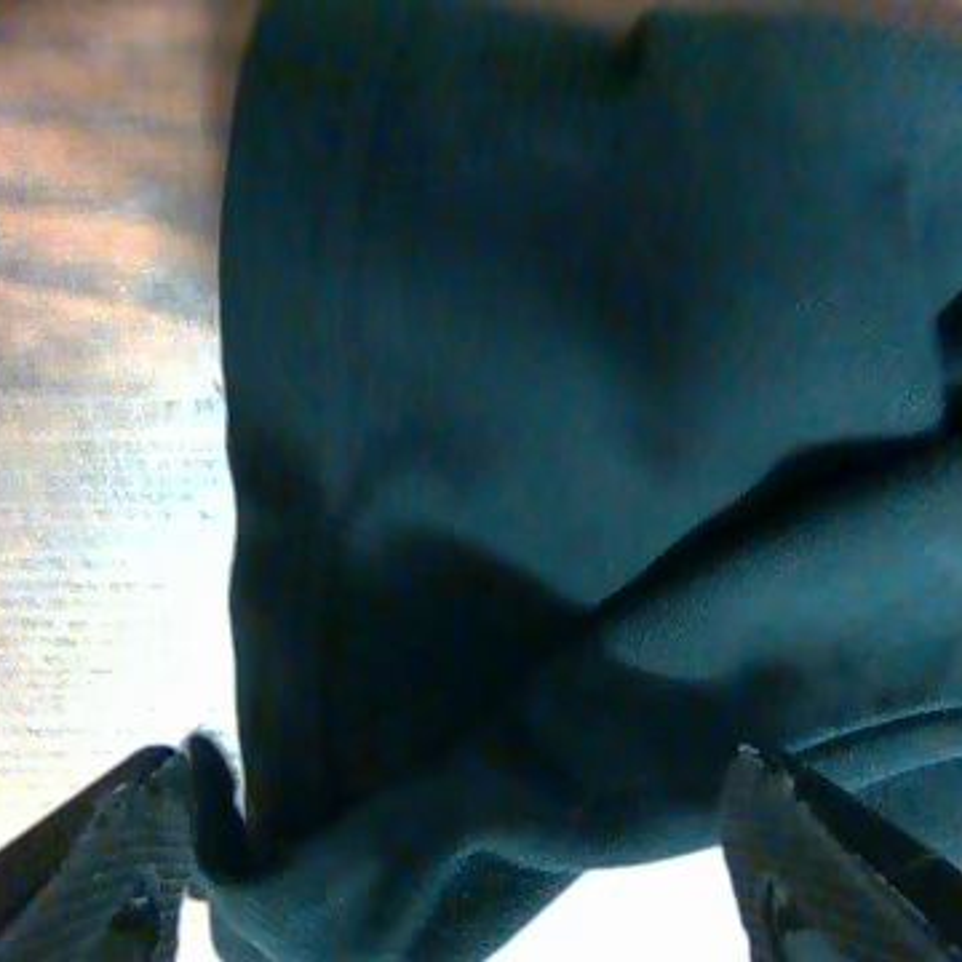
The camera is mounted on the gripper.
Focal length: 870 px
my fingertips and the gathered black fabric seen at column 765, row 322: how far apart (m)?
About 0.091 m
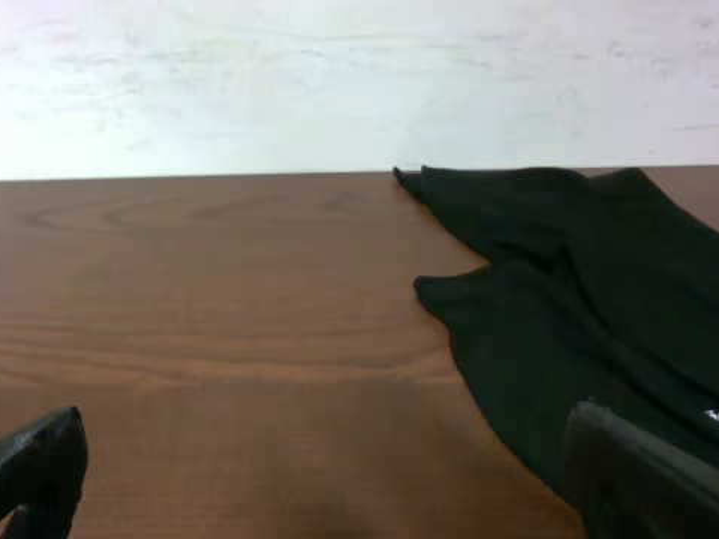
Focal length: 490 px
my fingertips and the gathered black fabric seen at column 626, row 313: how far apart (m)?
About 0.343 m
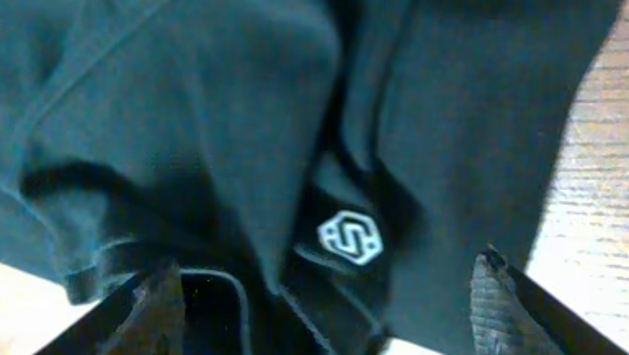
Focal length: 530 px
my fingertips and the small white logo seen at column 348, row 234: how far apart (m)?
About 0.102 m
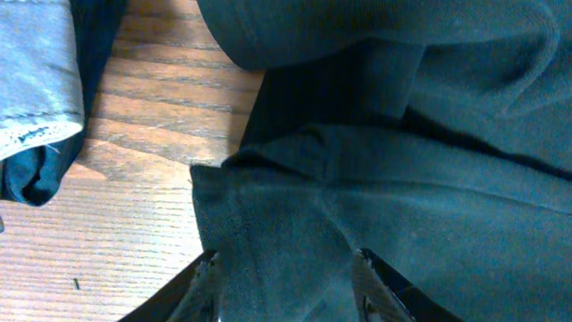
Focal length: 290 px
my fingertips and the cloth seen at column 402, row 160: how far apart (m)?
About 0.082 m
